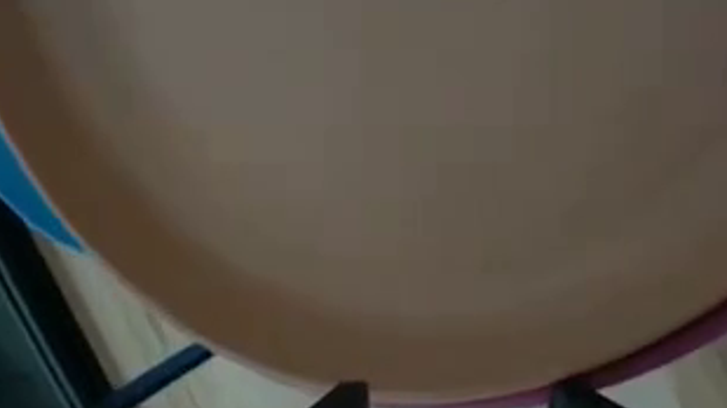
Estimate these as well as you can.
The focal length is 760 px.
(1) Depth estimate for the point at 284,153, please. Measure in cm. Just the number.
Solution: 17.0
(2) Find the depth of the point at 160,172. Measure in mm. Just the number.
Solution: 182
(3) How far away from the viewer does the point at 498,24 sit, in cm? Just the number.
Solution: 14.1
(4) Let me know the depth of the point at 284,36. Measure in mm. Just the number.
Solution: 167
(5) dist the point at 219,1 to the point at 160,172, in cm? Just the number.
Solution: 4.1
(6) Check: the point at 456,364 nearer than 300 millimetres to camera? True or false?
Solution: True.
